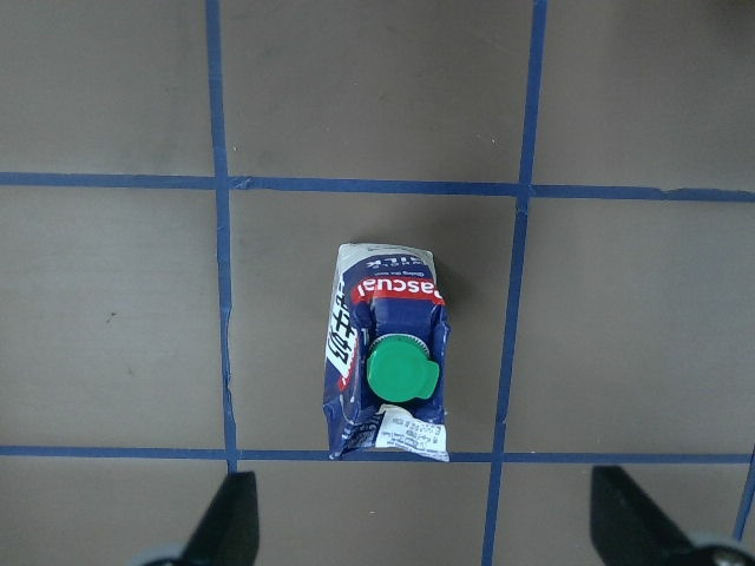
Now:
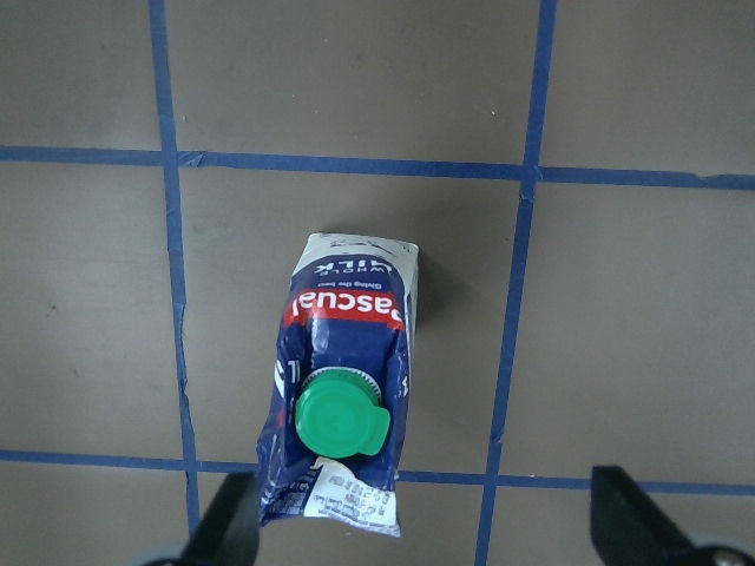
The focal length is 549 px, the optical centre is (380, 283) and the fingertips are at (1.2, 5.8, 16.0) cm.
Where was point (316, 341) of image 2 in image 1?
[379, 314]
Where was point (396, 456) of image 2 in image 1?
[444, 400]
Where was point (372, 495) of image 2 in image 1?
[426, 429]
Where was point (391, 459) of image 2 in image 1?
[440, 401]
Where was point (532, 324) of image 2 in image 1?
[529, 318]
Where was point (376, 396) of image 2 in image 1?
[427, 355]
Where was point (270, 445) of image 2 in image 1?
[338, 402]
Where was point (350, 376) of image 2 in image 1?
[407, 339]
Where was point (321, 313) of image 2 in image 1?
[381, 293]
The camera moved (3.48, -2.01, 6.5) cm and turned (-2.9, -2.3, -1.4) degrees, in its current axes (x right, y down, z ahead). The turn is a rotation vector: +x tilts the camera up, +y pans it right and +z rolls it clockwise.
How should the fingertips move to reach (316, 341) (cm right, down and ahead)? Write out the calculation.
In image 1: (379, 314)
Lens distortion: small
With the camera's turn undone = (379, 314) rotated by (2.9, 2.3, 1.4) degrees = (401, 286)
Shift in x = 401 - 316 = 85 px
Pixels from centre = 401 - 380 = 21 px
Depth = (focal length · move right - pixels from centre · move ahead) / shift = (549 · 3.48 - 21 · 6.5) / 85 = (1910.52 - 136.5) / 85 = 1774.02 / 85 = 20.9 cm
Right of the camera = (x - centre x) · depth / focal length = (316 - 380) · 20.9 / 549 = -2.4 cm
Down from the camera = (y - centre y) · depth / focal length = (341 - 283) · 20.9 / 549 = 2.2 cm
Offset = (right, down, depth) - fingertips = (-2.4, 2.2, 20.9) - (1.2, 5.8, 16.0) = (-3.6, -3.6, 4.9) cm
If I closed now, would that point be between the fingertips? no
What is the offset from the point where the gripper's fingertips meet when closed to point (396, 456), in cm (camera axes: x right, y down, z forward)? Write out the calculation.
In image 1: (444, 400)
Lens distortion: small
With the camera's turn undone = (444, 400) rotated by (2.9, 2.3, 1.4) degrees = (463, 374)
Shift in y = 374 - 456 = -82 px
Pixels from centre = 374 - 283 = 91 px
Depth = (focal length · move down - pixels from centre · move ahead) / shift = (549 · (-2.01) - 91 · 6.5) / (-82) = (-1103.49 - 591.5) / (-82) = -1694.99 / (-82) = 20.7 cm
Right of the camera = (x - centre x) · depth / focal length = (396 - 380) · 20.7 / 549 = 0.6 cm
Down from the camera = (y - centre y) · depth / focal length = (456 - 283) · 20.7 / 549 = 6.5 cm
Offset = (right, down, depth) - fingertips = (0.6, 6.5, 20.7) - (1.2, 5.8, 16.0) = (-0.6, 0.7, 4.7) cm
If I closed now, would that point be between the fingertips? no
